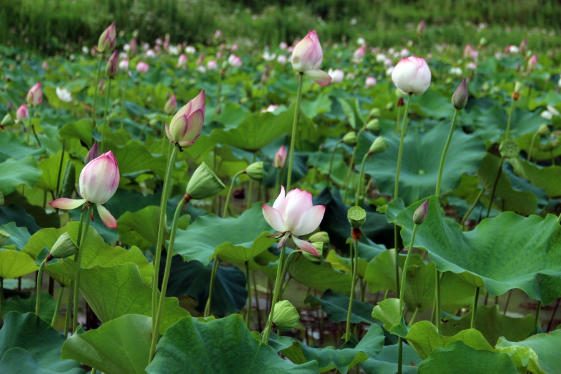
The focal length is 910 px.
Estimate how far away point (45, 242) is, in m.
2.039
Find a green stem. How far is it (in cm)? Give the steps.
Pixel: (162, 226)
Edges: (153, 329), (169, 144)
Size in pixels = √((169 - 153)² + (329 - 144)²) = 186 px
Actual size ≈ 33.4 cm
Depth = focal length × actual size / size in pixels = 910 × 33.4 / 186 = 163.4 cm
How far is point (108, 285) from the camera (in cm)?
178.3
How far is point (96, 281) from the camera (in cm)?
178.1
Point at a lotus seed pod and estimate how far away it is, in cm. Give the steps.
Pixel: (204, 183)
Edges: (186, 192), (217, 177)
Size in pixels = √((217 - 186)² + (192 - 177)²) = 34 px
Actual size ≈ 6.3 cm
Depth = focal length × actual size / size in pixels = 910 × 6.3 / 34 = 168.6 cm
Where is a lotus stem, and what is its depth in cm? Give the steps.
Pixel: (166, 277)
Edges: (148, 363), (186, 194)
Size in pixels = √((186 - 148)² + (363 - 194)²) = 173 px
Actual size ≈ 30.4 cm
Depth = focal length × actual size / size in pixels = 910 × 30.4 / 173 = 159.9 cm
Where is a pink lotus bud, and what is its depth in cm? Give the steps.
Pixel: (187, 122)
Edges: (174, 143), (204, 90)
Size in pixels = √((204 - 174)² + (143 - 90)²) = 61 px
Actual size ≈ 10.9 cm
Depth = focal length × actual size / size in pixels = 910 × 10.9 / 61 = 162.6 cm
